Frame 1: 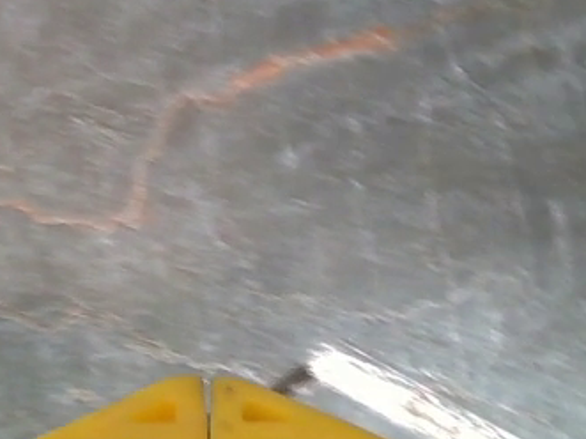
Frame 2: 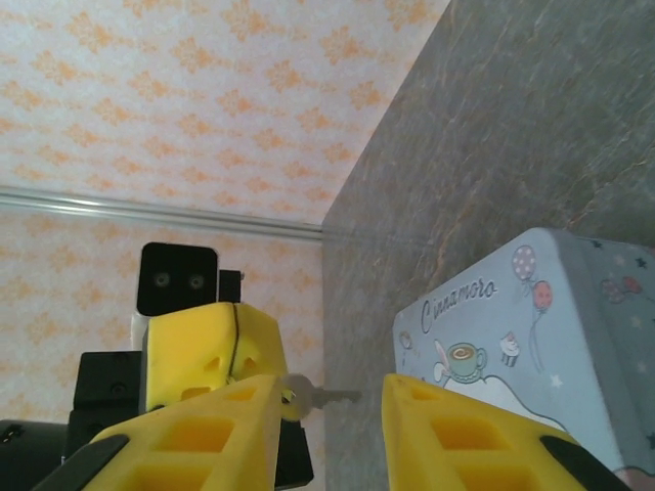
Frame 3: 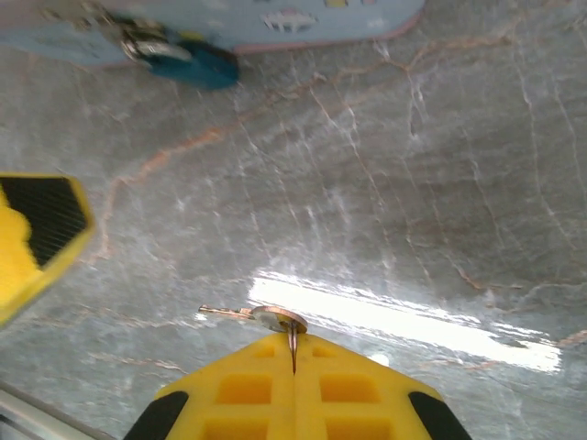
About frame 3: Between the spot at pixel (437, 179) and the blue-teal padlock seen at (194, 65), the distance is 0.095 m.
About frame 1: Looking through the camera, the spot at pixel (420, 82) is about 0.162 m away.
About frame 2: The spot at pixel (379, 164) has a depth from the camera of 0.611 m.
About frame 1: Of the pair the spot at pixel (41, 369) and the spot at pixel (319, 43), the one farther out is the spot at pixel (41, 369).
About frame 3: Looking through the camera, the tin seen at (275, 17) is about 0.104 m away.
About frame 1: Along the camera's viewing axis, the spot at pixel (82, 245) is 0.241 m out.
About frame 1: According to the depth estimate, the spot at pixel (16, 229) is 0.267 m from the camera.
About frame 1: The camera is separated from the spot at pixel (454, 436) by 0.163 m.
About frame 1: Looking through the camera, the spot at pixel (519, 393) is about 0.154 m away.
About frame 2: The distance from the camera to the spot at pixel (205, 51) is 0.530 m.
